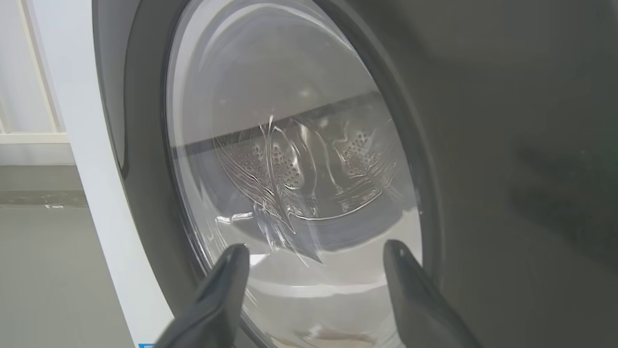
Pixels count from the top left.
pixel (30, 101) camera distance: 109.0 centimetres
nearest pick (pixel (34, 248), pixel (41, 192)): pixel (34, 248)
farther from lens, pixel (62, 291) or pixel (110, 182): pixel (62, 291)
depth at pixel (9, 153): 120.4 centimetres
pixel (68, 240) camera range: 99.4 centimetres
